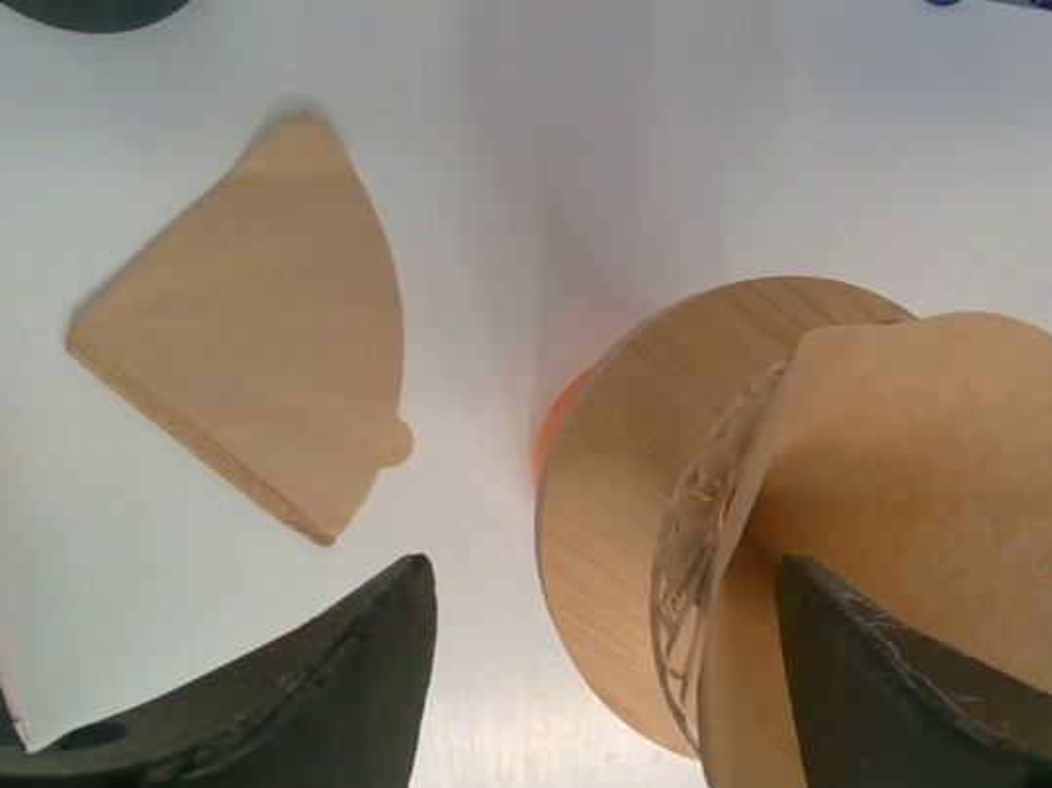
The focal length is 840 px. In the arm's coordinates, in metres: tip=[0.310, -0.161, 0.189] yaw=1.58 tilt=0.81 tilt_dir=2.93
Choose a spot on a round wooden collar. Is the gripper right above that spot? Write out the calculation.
Round wooden collar: pixel (644, 470)
Spot straight below the gripper: (566, 533)
Gap right in the image ≈ 0.017 m
Gap up in the image ≈ 0.015 m
Image right, in the arm's axes = (cos(yaw), sin(yaw)) = (cos(1.58), sin(1.58)) = (-0.009, 1.000)
Image up, in the arm's axes = (-sin(yaw), cos(yaw)) = (-1.000, -0.009)
Move = gap right × image right + gap up × image up = 0.017 × (-0.009, 1.000) + 0.015 × (-1.000, -0.009) = (-0.015, 0.017) m
Target = tip + move = (0.310, -0.161) + (-0.015, 0.017) = (0.295, -0.144) m
Distance to move = √((-0.015)² + 0.017²) = 0.023 m
Lined up (within 0.02 m)? 0.023 ≥ 0.02, so no
